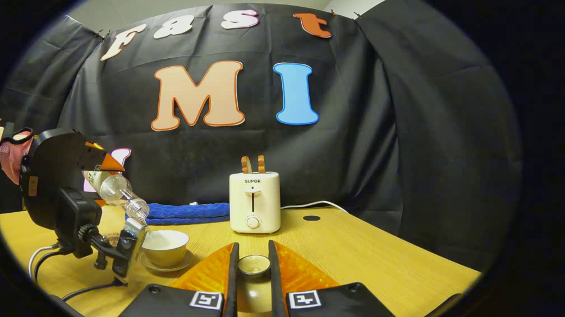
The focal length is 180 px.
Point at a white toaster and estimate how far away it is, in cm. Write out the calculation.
Pixel: (253, 186)
Edges: (229, 202), (279, 202)
Size in the image = 279 − 229 = 50 px
Actual size ≈ 12.5 cm
Depth = focal length × actual size ÷ size in the image = 180 × 12.5 ÷ 50 = 45.0 cm
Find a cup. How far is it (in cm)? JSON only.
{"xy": [166, 241], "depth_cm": 24.7}
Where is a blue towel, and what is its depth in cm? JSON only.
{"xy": [166, 214], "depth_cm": 49.1}
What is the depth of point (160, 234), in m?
0.265
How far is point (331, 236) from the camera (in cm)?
36.7
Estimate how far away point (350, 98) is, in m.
0.612
